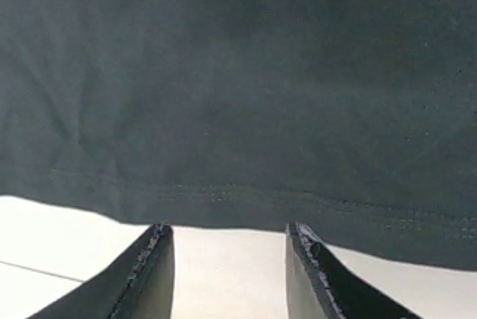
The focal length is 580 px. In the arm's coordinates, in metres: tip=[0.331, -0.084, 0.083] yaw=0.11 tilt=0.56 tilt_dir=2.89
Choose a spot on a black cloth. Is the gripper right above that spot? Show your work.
Black cloth: pixel (396, 30)
Spot straight below the gripper: (315, 132)
Error right in the image ≈ 0.019 m
Error up in the image ≈ 0.038 m
Image right, in the arm's axes = (cos(yaw), sin(yaw)) = (cos(0.11), sin(0.11)) = (0.994, 0.110)
Image up, in the arm's axes = (-sin(yaw), cos(yaw)) = (-0.110, 0.994)
Move = error right * image right + error up * image up = 0.019 * (0.994, 0.110) + 0.038 * (-0.110, 0.994) = (0.015, 0.040) m
New position = tip + move = (0.331, -0.084) + (0.015, 0.040) = (0.346, -0.044) m
Length of the move = sqrt(0.015^2 + 0.040^2) = 0.043 m
Lined up (within 0.02 m)? 0.043 >= 0.02, so no
